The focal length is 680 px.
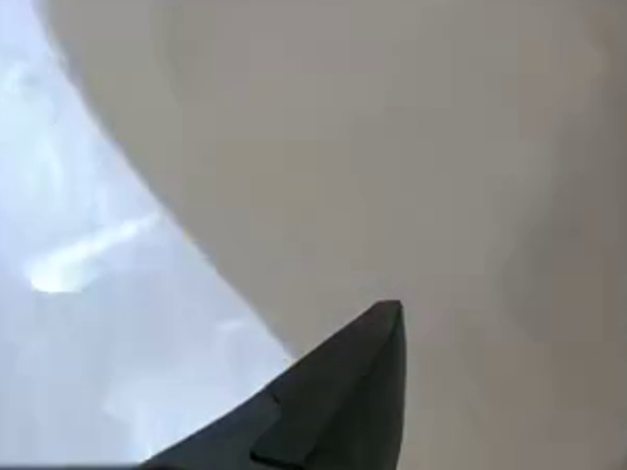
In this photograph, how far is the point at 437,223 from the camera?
9.11 inches

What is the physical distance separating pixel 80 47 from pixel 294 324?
14.8 centimetres

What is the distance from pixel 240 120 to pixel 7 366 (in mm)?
154

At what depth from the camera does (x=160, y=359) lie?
288mm

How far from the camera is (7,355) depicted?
326 mm

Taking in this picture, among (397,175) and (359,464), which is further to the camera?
(397,175)

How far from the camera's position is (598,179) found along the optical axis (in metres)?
0.205

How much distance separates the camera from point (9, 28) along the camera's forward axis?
1.054 feet

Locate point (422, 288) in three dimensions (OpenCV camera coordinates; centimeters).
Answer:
(3.8, 1.9, 23.5)

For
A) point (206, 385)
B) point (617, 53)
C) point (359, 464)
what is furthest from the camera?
point (206, 385)

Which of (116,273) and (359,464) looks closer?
(359,464)

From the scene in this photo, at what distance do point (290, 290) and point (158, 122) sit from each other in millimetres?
87

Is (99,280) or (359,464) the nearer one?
(359,464)

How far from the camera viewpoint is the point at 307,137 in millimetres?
254

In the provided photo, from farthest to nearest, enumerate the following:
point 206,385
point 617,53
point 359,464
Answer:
point 206,385, point 617,53, point 359,464

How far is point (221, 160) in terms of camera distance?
272mm

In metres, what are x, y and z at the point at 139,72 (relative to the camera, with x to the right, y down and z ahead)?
(-0.067, -0.065, 0.289)

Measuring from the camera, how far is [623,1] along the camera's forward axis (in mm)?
200

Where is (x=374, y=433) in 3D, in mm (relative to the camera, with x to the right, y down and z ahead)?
(8, 24, 83)

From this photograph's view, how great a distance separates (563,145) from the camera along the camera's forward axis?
0.210 meters

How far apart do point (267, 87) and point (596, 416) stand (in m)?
0.165

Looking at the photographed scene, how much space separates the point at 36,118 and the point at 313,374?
0.270 m

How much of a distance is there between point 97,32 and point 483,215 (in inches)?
7.03
